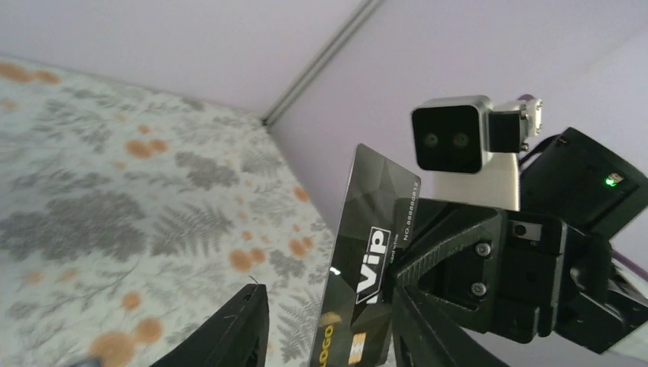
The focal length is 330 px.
Along the tool's pointing axis, how far past the tip is the black credit card (m)? 0.041
The gripper must shift which way to line up with the black credit card, left or right? right
